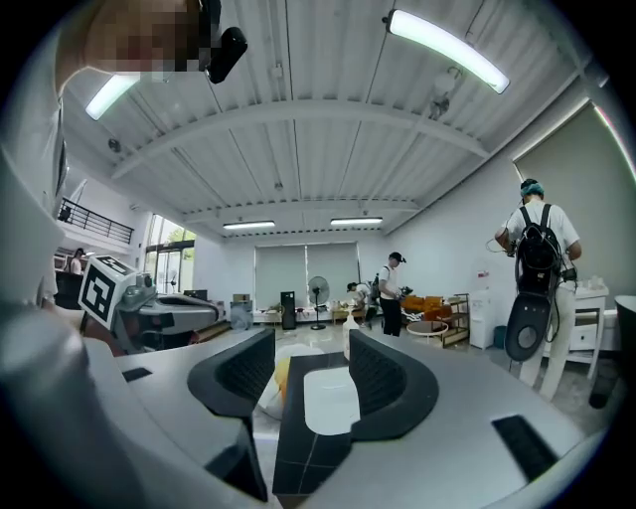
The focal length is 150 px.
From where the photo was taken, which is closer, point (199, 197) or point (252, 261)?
point (199, 197)

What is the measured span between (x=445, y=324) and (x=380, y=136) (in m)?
2.76

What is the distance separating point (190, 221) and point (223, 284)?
238.8 cm

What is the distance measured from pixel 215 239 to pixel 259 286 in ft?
6.74

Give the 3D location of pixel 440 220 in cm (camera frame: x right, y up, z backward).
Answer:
(257.9, 71.5, -256.9)

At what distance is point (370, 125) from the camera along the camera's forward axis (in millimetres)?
1333

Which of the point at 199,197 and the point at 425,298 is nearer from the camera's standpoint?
the point at 199,197

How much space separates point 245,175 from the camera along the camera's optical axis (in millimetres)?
2047

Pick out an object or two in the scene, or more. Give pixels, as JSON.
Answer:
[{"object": "sink", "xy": [329, 397]}]

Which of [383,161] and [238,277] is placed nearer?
[383,161]

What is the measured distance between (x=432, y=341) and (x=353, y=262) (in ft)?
10.75

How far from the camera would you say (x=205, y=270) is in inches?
172.60

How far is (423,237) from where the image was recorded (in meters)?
3.11

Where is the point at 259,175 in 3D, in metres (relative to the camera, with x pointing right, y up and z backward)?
(-0.893, 1.231, -2.095)

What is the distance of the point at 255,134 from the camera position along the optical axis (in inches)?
54.28

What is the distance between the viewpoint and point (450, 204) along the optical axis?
7.419 ft

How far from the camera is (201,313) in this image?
154mm

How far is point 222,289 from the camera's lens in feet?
14.20
